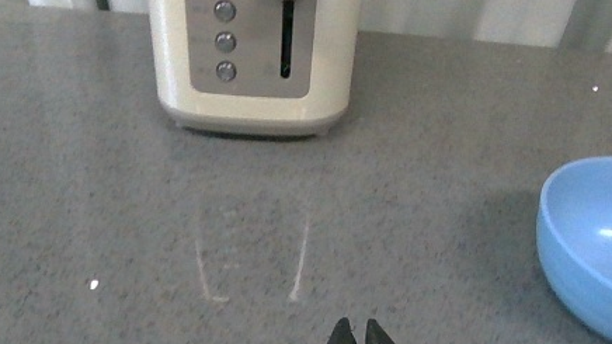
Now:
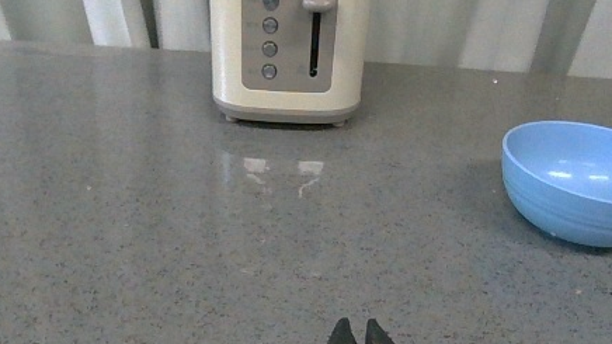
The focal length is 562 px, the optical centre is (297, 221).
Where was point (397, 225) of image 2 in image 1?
[390, 310]
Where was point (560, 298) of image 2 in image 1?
out of view
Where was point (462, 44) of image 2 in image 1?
[479, 11]
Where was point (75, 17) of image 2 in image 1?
out of view
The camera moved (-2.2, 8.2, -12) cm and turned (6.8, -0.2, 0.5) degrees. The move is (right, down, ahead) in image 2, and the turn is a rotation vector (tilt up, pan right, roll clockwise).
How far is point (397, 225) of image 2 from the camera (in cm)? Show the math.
Same point in image 1: (390, 310)
Lens distortion: small
Without the rotation = (390, 310) rotated by (-6.8, 0.2, -0.5) degrees = (396, 379)
Parallax in y = 379 - 225 = 154 px
Pixels from centre = 379 - 221 = 158 px
Depth = (focal length * move down - pixels from centre * move ahead) / parallax = (562 * 8.2 - 158 * (-12)) / 154 = (4608.4 - (-1896)) / 154 = 6504.4 / 154 = 42.2 cm
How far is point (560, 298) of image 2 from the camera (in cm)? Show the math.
Same point in image 1: out of view, so can't triangulate
Estimated depth: about 35.6 cm
